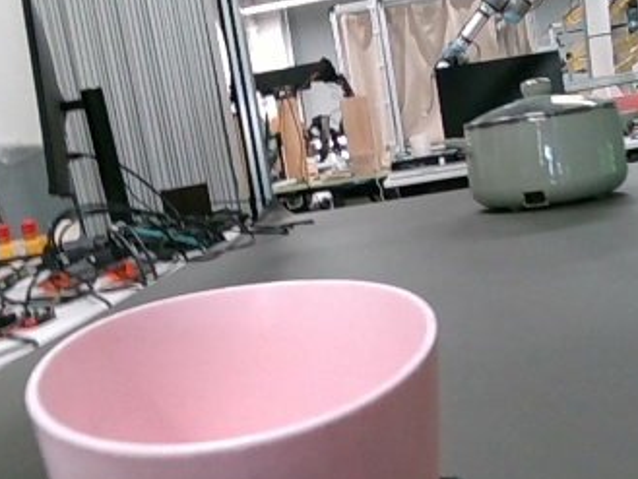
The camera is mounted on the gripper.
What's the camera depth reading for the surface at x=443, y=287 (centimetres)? 68.5 cm
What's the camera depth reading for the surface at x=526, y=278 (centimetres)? 66.2 cm
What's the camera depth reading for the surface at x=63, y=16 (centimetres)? 297.1 cm
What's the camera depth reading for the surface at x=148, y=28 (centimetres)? 292.8 cm
